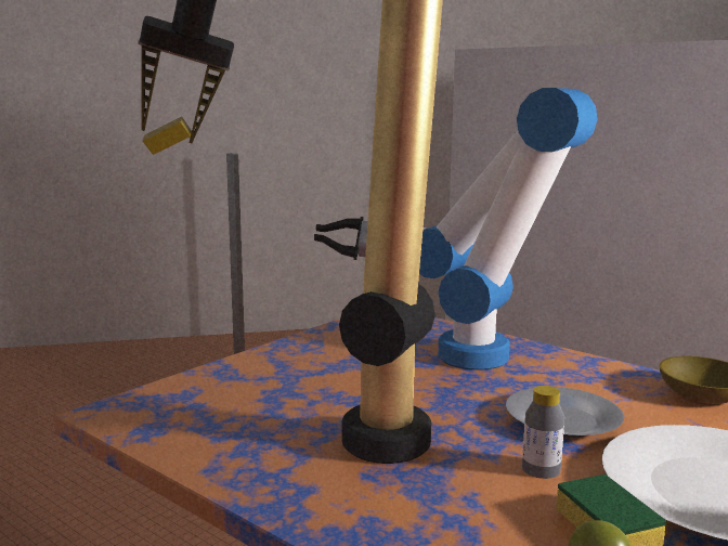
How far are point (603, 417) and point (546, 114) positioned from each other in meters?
0.431

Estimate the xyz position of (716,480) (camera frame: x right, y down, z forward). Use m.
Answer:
(0.407, 0.239, 0.827)

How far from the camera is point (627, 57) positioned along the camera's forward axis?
137.8cm

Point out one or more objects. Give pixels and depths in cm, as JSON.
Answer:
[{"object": "block", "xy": [167, 135], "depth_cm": 96.7}, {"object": "plate", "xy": [576, 410], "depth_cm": 101.2}, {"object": "sponge", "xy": [610, 508], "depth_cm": 72.0}, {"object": "bottle", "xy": [543, 433], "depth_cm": 82.5}]

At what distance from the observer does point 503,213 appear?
110.7cm

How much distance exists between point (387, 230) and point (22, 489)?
228.3 cm

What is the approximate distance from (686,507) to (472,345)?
463mm

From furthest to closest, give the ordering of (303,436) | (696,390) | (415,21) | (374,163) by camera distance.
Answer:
(696,390), (303,436), (374,163), (415,21)

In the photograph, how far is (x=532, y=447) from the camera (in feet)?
2.741

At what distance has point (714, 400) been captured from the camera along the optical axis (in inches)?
40.01

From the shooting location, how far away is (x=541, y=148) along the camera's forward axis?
104.0 cm

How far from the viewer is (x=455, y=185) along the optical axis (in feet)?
5.510

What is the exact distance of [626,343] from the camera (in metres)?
1.481

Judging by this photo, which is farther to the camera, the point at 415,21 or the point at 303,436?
the point at 303,436

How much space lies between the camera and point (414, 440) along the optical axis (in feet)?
2.854

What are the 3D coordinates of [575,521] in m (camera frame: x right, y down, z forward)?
(0.218, 0.256, 0.740)

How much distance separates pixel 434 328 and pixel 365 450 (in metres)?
0.535
